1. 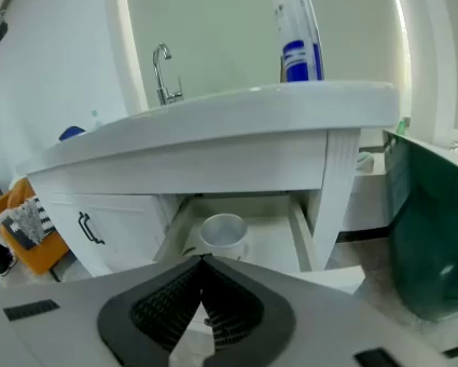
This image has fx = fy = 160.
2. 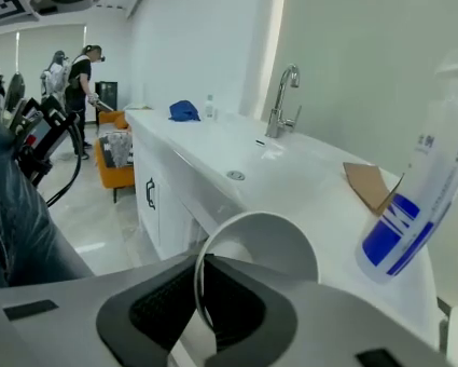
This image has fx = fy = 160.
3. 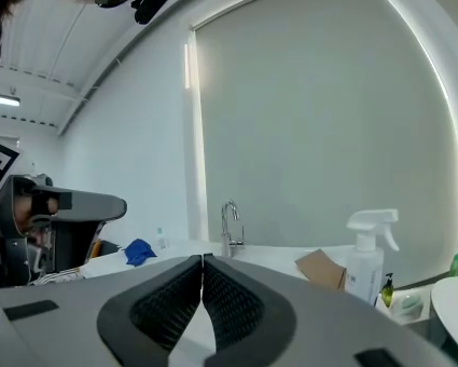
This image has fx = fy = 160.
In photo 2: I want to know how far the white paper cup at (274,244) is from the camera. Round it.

0.13 meters

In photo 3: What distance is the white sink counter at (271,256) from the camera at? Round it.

0.64 meters

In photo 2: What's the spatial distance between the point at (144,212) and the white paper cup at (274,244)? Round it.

0.83 meters

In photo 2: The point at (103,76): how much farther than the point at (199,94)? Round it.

1.54 meters

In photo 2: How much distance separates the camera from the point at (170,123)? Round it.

0.61 meters

